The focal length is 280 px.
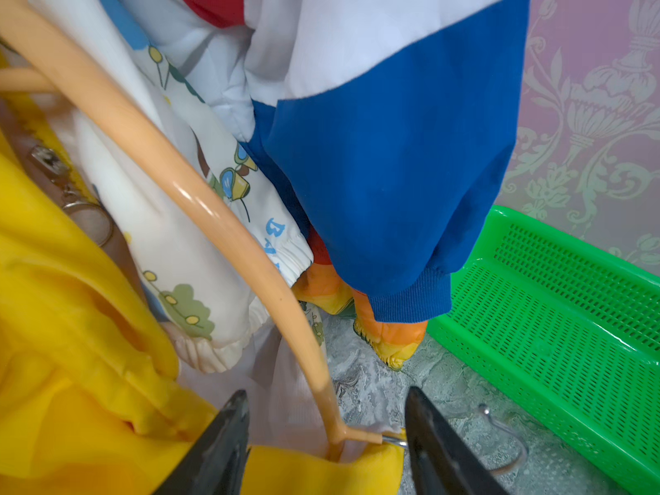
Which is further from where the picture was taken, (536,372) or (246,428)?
(536,372)

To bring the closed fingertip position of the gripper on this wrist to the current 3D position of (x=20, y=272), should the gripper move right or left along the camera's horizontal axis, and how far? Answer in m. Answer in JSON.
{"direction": "left", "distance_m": 0.110}

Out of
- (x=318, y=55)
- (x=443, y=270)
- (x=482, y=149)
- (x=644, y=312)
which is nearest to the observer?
(x=318, y=55)

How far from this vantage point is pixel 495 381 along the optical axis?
363 mm

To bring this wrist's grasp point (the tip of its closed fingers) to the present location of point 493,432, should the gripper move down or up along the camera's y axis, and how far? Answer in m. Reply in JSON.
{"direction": "down", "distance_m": 0.164}

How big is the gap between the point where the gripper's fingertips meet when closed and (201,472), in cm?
4.4

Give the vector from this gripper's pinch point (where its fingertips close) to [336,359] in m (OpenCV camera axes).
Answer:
(0.010, 0.100, 0.302)

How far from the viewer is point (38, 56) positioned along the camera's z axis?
69 mm

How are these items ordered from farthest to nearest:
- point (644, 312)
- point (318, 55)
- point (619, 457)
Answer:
point (644, 312)
point (619, 457)
point (318, 55)

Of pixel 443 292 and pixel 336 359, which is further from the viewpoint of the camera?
pixel 336 359

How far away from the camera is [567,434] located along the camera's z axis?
31.7 centimetres

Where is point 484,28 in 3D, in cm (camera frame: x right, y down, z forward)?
(5.5, -7.3, 9.7)

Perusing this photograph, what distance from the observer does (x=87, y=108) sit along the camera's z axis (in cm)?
7.2

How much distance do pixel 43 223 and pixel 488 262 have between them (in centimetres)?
57.4

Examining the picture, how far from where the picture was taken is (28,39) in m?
0.068

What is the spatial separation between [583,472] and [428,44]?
46.0 centimetres

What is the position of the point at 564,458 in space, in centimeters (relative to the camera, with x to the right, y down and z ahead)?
(27.7, 23.3, 33.2)

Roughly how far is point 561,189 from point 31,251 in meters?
0.555

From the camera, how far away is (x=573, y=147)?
0.380 m

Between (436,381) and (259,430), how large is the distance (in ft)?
0.787

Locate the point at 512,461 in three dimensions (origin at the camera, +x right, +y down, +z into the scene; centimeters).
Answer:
(21.0, 23.0, 32.3)

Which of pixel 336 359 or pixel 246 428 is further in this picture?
pixel 336 359

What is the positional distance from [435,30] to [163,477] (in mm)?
199

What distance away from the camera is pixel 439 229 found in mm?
152

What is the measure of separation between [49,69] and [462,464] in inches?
5.30

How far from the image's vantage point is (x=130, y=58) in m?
0.091

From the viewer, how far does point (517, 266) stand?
0.487 metres
